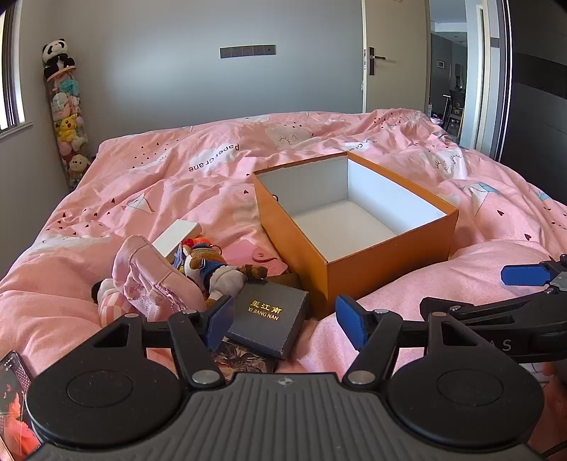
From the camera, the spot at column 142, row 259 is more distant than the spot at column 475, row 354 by 18.5 cm.
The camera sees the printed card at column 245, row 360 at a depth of 24.1 cm.
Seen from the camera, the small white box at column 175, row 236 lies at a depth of 44.5 cm.
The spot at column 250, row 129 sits 89.1 cm from the camera.
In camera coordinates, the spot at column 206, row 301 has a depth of 28.2 cm.
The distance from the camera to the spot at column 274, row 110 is 200.6 cm.
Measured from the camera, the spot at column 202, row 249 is 34.8 cm away.
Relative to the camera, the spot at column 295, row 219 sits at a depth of 55.1 cm.
